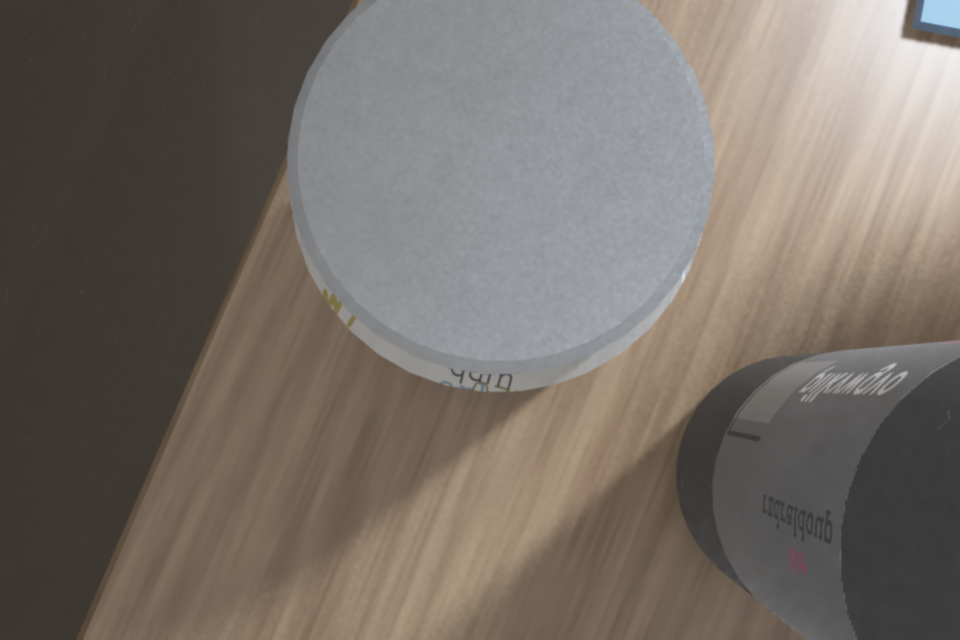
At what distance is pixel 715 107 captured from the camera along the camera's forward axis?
256 millimetres

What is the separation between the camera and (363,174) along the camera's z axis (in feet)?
0.515

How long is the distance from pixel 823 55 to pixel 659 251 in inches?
5.10

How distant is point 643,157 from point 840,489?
0.057 meters

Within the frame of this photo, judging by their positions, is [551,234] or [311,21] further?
[311,21]

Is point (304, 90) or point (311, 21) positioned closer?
point (304, 90)

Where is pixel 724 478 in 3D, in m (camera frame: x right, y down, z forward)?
(0.049, 0.031, 0.201)

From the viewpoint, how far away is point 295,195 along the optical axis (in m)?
0.158

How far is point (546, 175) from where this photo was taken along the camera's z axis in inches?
6.17

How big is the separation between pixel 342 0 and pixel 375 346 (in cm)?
75.8

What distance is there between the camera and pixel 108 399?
709mm

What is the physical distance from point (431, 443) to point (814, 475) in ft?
0.387

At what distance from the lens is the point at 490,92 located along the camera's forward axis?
158mm

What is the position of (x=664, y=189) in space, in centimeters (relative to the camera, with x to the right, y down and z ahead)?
(2.9, -2.0, 15.7)

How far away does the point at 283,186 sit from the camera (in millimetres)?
255

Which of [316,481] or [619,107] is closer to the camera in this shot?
[619,107]

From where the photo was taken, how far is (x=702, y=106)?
0.159 m
